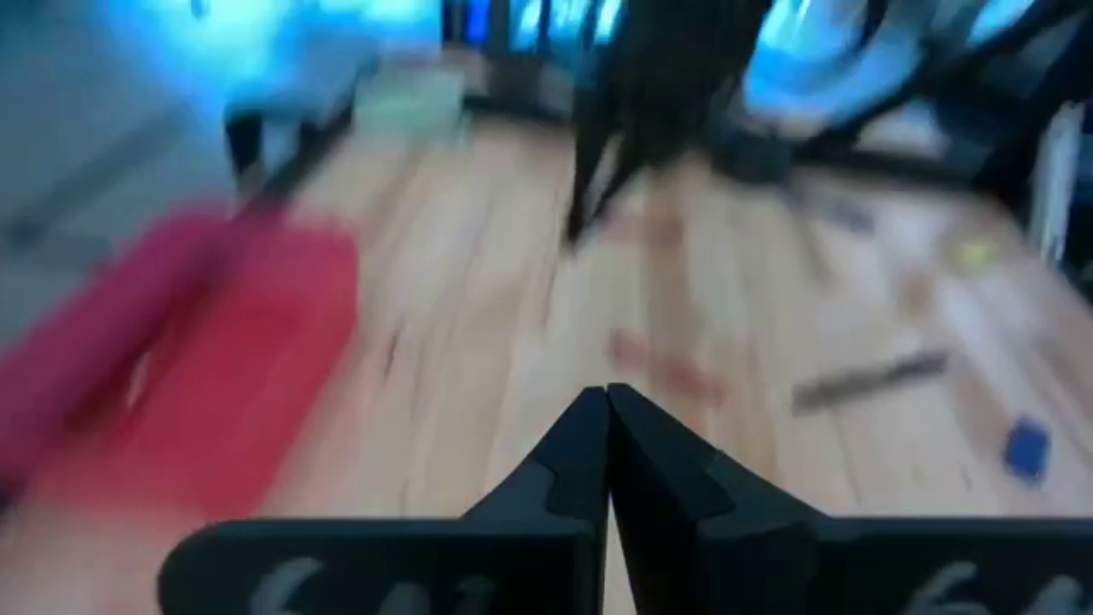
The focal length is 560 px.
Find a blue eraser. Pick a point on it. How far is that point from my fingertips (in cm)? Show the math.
Where the fingertips would meet: pixel (603, 409), depth ≈ 11.0 cm
Blue eraser: pixel (1030, 438), depth ≈ 36.8 cm
Forward = object depth - fingertip depth = 36.8 - 11.0 = 25.8 cm
Right of the fingertips ≈ 31.1 cm
Down from the fingertips ≈ 6.5 cm
Total distance = sqrt(forward^2 + right^2 + down^2) = sqrt(25.8^2 + 31.1^2 + 6.5^2) = 40.9 cm
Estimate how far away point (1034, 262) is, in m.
0.545
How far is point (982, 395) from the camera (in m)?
0.400
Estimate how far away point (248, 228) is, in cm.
36.4
